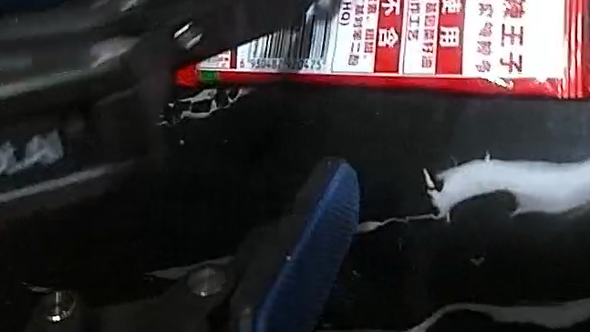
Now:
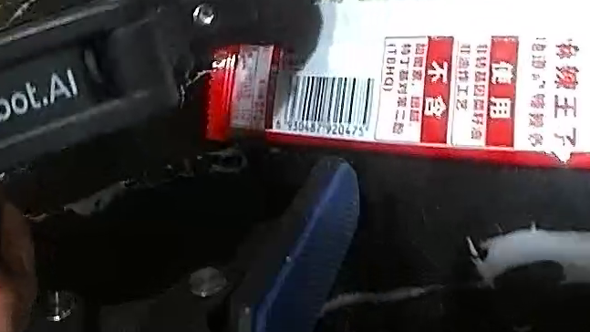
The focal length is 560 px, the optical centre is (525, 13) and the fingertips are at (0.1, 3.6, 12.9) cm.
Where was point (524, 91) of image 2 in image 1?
[473, 21]
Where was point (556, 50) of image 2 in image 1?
out of view
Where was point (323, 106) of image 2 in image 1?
[283, 44]
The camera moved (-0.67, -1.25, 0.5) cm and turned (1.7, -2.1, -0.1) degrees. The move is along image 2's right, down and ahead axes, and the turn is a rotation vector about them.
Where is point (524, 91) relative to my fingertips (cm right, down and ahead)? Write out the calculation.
Match in image 1: (473, 21)
Lens distortion: small
Without the rotation = (473, 21) rotated by (-1.7, 2.1, 0.1) degrees = (494, 38)
Shift in y = 38 - 91 = -53 px
Pixels from centre = 38 - 13 = 25 px
Depth = (focal length · move down - pixels from centre · move ahead) / shift = (560 · (-1.25) - 25 · 0.5) / (-53) = (-700 - 12.5) / (-53) = -712.5 / (-53) = 13.4 cm
Right of the camera = (x - centre x) · depth / focal length = (524 - 525) · 13.4 / 560 = 0.0 cm
Down from the camera = (y - centre y) · depth / focal length = (91 - 13) · 13.4 / 560 = 1.9 cm
Offset = (right, down, depth) - fingertips = (0.0, 1.9, 13.4) - (0.1, 3.6, 12.9) = (-0.1, -1.7, 0.5) cm
Is that point where the fingertips would close? maybe
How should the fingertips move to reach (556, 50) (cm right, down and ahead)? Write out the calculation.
Match in image 1: out of view, so can't triangulate
Depth ≈ 13.6 cm
Right of the camera = (x - centre x) · depth / focal length = (556 - 525) · 13.6 / 560 = 0.8 cm
Down from the camera = (y - centre y) · depth / focal length = (50 - 13) · 13.6 / 560 = 0.9 cm
Offset = (right, down, depth) - fingertips = (0.8, 0.9, 13.6) - (0.1, 3.6, 12.9) = (0.7, -2.7, 0.7) cm
Is that point where the fingertips would close? no
